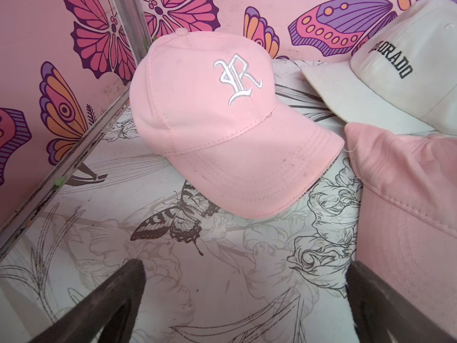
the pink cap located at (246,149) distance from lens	195 millimetres
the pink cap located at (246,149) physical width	139 millimetres
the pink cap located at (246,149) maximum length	196 millimetres
